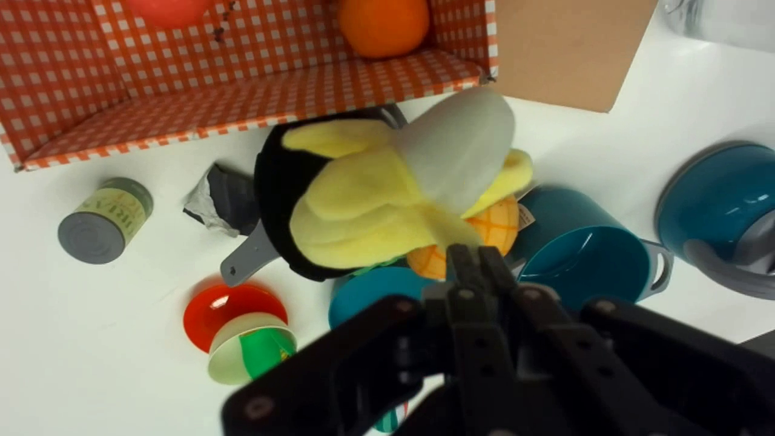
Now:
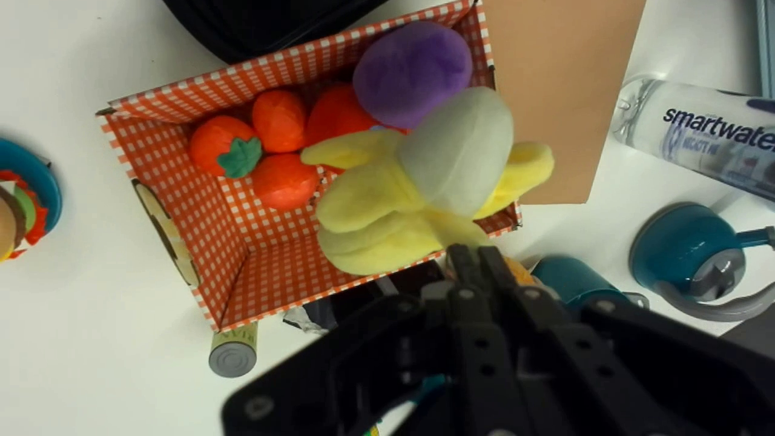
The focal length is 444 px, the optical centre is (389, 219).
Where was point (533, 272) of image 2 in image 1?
[521, 201]
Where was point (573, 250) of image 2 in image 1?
[582, 182]
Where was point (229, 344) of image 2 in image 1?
[86, 215]
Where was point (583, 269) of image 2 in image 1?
[593, 209]
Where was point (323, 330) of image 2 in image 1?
[233, 231]
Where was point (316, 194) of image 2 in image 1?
[225, 27]
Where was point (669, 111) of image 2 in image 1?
out of view
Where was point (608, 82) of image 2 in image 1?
out of view
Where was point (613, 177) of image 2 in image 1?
[653, 85]
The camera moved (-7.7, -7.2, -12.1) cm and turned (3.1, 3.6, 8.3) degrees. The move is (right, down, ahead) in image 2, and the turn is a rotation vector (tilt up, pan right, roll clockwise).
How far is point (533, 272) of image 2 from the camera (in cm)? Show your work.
Match in image 1: (521, 201)
Lens distortion: small
Without the rotation = (521, 201) rotated by (-3.1, -3.6, -8.3) degrees = (489, 209)
Disparity in y = 209 − 272 = -63 px
Pixels from centre = 209 − 219 = -10 px
Depth = (focal length × move down − pixels from centre × move ahead) / disparity = (444 × (-7.2) − (-10) × (-12.1)) / (-63) = (-3196.8 − 121) / (-63) = -3317.8 / (-63) = 52.7 cm
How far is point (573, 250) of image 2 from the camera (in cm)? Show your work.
Match in image 1: (582, 182)
Lens distortion: small
Without the rotation = (582, 182) rotated by (-3.1, -3.6, -8.3) degrees = (544, 182)
Disparity in y = 182 − 250 = -68 px
Pixels from centre = 182 − 219 = -37 px
Depth = (focal length × move down − pixels from centre × move ahead) / disparity = (444 × (-7.2) − (-37) × (-12.1)) / (-68) = (-3196.8 − 447.7) / (-68) = -3644.5 / (-68) = 53.6 cm
